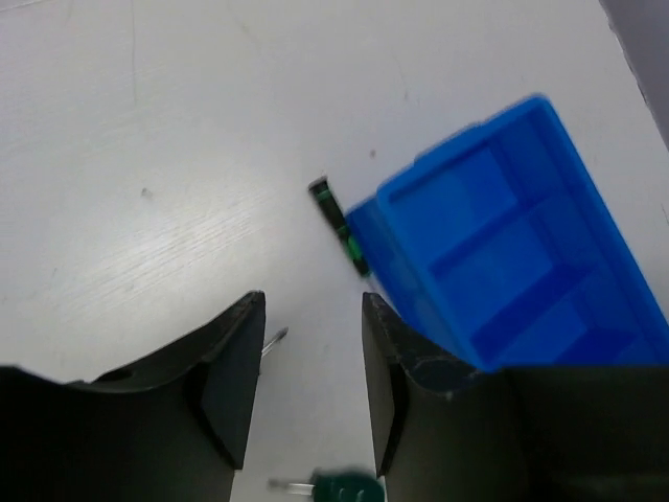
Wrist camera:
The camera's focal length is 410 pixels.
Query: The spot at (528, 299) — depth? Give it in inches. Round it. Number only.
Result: 16
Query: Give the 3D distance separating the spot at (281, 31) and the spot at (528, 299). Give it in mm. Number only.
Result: 357
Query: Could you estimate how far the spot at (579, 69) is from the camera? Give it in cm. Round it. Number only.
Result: 49
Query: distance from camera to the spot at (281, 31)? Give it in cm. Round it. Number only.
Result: 38
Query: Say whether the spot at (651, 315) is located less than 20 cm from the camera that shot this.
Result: No.
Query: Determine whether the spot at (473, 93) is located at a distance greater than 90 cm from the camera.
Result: No.
